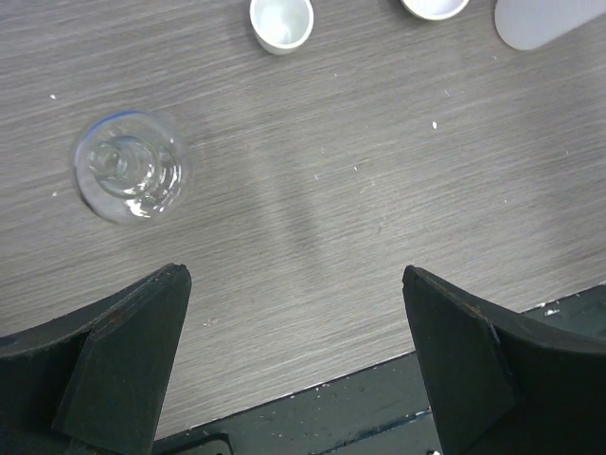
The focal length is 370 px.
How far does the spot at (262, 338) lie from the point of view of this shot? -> I'd estimate 31.5 centimeters.
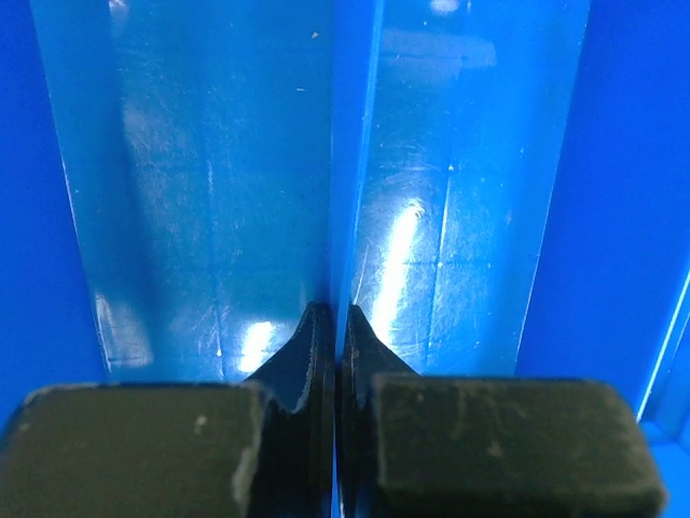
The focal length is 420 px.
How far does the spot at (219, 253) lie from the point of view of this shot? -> I'd estimate 14.8 centimeters.
